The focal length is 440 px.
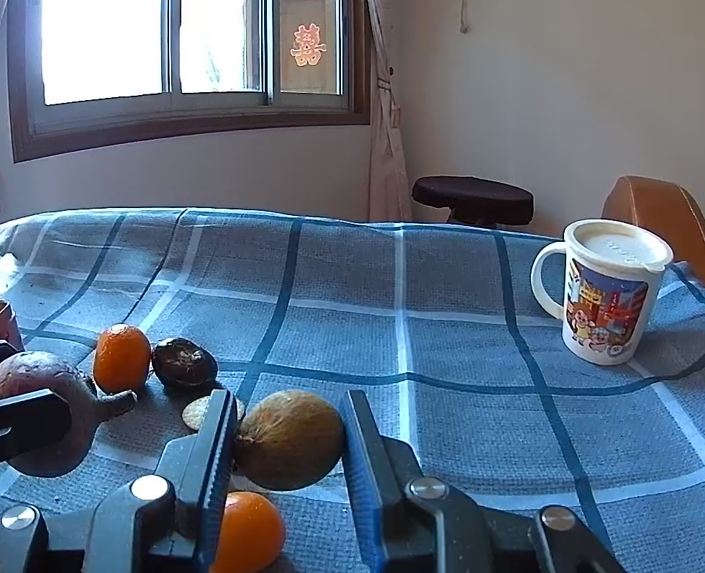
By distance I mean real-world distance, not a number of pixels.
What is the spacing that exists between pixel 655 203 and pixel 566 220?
1160 mm

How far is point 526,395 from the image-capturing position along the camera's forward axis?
0.287 metres

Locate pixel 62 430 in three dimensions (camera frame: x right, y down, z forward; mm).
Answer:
(-91, 47, 113)

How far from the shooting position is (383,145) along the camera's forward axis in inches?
92.70

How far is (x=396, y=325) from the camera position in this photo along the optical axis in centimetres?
37.2

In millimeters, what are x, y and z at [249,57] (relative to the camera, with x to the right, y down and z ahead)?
(-415, -992, 1693)

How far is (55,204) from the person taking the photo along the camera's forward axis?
106.5 centimetres

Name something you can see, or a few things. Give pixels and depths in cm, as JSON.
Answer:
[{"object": "brown-yellow oval fruit", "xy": [290, 439], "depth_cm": 9.9}, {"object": "orange", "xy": [244, 535], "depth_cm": 14.7}]

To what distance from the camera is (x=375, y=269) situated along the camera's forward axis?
16.34 inches

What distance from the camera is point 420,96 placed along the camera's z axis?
241.4cm

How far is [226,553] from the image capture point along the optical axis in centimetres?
14.3

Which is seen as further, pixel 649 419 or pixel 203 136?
pixel 203 136

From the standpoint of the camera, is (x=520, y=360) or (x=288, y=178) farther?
(x=288, y=178)

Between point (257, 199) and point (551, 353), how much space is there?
1.617 meters

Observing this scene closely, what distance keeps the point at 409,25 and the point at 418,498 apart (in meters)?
2.740

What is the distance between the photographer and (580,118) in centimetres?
197.5

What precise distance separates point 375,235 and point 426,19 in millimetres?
2372

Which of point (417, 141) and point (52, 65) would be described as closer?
point (52, 65)
